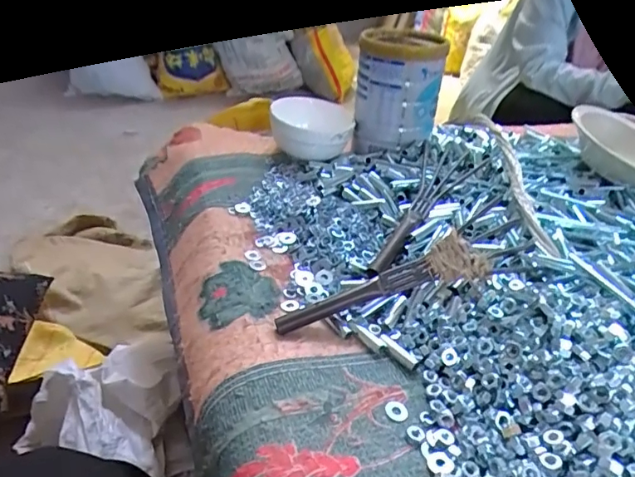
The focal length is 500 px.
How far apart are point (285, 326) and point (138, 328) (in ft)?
2.33

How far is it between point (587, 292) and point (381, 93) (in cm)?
40.5

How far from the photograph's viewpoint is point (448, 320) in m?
0.47

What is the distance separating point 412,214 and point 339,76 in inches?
90.37

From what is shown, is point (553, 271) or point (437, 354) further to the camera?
point (553, 271)

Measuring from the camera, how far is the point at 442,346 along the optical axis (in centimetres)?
45.1

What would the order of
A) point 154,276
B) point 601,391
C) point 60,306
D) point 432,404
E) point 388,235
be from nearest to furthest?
point 601,391, point 432,404, point 388,235, point 60,306, point 154,276

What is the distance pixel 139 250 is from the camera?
3.969ft

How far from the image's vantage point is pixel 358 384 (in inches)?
16.56

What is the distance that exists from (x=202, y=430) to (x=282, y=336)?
10.3 centimetres

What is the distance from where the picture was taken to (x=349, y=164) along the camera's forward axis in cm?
72.5

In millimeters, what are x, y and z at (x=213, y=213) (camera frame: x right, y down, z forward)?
(-127, -31, 607)

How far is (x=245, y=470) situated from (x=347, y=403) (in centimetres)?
9.6

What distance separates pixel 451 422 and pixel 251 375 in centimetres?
16.7

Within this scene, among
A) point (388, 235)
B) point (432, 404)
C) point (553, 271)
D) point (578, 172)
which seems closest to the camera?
point (432, 404)

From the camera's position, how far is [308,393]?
1.314ft

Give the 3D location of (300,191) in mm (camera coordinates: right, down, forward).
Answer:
(-23, -63, 662)

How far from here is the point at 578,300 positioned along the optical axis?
16.82 inches

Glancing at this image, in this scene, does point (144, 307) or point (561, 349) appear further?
point (144, 307)

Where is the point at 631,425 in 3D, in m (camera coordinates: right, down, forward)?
(0.221, 0.131, 0.349)

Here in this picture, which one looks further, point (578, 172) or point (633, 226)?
point (578, 172)

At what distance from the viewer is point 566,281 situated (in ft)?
1.63

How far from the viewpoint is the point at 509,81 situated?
1.37 metres
